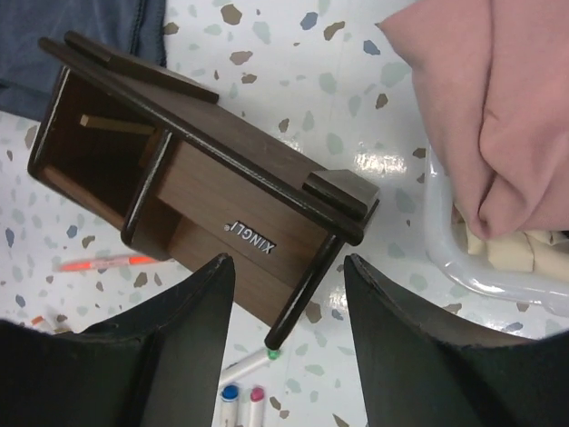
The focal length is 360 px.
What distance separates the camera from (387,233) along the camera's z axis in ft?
0.952

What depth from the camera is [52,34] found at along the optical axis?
0.350 metres

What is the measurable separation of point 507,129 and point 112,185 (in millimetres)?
228

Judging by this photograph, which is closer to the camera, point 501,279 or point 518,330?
point 501,279

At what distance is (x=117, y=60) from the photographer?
0.196 meters

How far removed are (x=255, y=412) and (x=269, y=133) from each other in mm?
259

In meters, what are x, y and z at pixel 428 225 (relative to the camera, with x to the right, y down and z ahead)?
(0.075, 0.006, 0.183)

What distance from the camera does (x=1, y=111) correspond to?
38.1 cm

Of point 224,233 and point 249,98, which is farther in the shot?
point 249,98

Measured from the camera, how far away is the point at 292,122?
0.305 meters

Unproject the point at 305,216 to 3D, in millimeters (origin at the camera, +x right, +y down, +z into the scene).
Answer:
(9, 1, 161)

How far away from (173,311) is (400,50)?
0.147m

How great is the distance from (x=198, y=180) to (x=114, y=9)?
24.2cm

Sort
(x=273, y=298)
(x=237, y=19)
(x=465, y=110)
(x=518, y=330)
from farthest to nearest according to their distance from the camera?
(x=237, y=19), (x=518, y=330), (x=273, y=298), (x=465, y=110)

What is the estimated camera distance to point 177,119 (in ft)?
0.576

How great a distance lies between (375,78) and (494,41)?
0.148 meters

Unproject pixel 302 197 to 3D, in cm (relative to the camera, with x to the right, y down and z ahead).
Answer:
(0.8, -0.7, 16.0)

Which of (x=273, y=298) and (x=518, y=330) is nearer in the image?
(x=273, y=298)

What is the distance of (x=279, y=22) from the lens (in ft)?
0.991

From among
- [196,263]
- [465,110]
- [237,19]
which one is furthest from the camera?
[237,19]

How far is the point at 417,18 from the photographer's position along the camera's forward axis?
0.496ft

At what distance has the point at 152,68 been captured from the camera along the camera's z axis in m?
0.225

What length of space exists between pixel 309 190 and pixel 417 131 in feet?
0.510
